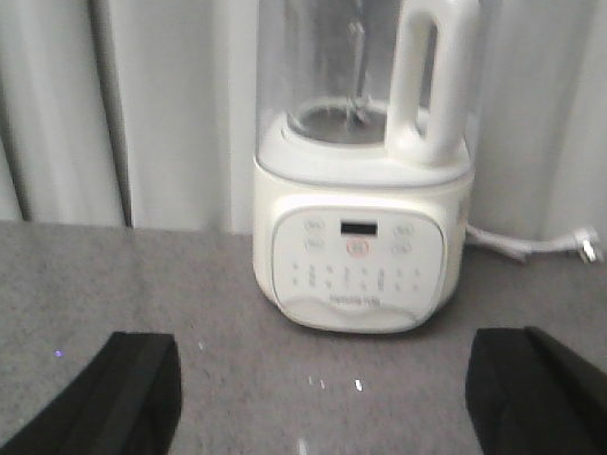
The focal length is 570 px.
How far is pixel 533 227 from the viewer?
66.8 cm

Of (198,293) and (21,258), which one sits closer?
(198,293)

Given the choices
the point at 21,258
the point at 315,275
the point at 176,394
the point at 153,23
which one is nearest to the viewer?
the point at 176,394

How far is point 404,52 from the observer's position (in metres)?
0.449

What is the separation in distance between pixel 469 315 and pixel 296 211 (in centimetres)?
22.6

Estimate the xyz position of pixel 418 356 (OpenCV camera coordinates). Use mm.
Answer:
(105, 118, 521)

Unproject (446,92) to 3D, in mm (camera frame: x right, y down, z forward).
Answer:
(110, -104, 434)

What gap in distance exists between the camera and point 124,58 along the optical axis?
603 millimetres

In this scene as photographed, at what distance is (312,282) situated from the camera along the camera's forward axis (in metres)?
0.499

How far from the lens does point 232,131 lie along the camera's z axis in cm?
64.5

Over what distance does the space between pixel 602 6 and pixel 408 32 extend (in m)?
0.255

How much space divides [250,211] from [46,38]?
0.924 feet

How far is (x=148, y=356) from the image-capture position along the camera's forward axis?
3.94 inches

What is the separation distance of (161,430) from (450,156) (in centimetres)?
40.7

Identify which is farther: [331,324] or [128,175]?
[128,175]

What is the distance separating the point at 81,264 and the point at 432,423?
0.417 metres

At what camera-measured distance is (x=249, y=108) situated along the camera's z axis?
2.037 feet

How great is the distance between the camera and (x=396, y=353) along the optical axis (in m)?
0.526

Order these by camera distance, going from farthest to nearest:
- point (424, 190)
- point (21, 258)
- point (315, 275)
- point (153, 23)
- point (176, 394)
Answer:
point (21, 258) → point (153, 23) → point (315, 275) → point (424, 190) → point (176, 394)

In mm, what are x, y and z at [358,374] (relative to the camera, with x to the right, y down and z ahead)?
(49, 130, 503)

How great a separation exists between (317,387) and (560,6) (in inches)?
17.04

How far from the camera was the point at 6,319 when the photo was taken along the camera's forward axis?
1.878 ft
